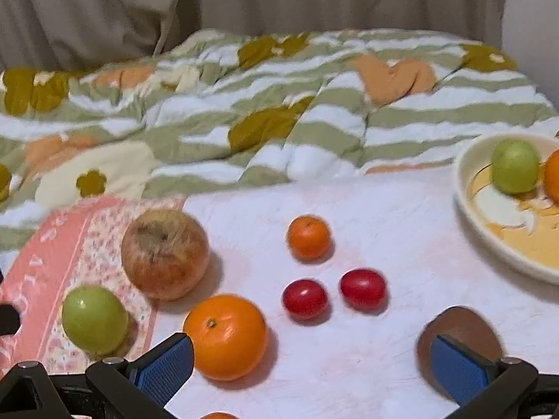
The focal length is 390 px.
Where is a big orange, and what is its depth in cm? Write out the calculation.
Location: (226, 328)
Edges: (214, 296), (241, 376)
Size in pixels = sqrt((241 - 214)^2 + (376 - 296)^2) = 84 px
Actual size ≈ 5.5 cm
Depth = focal length * actual size / size in pixels = 390 * 5.5 / 84 = 25.5 cm
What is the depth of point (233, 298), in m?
0.254
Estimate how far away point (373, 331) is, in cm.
27.4
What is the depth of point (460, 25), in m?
1.279
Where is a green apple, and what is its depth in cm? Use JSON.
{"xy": [95, 319], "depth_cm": 25.4}
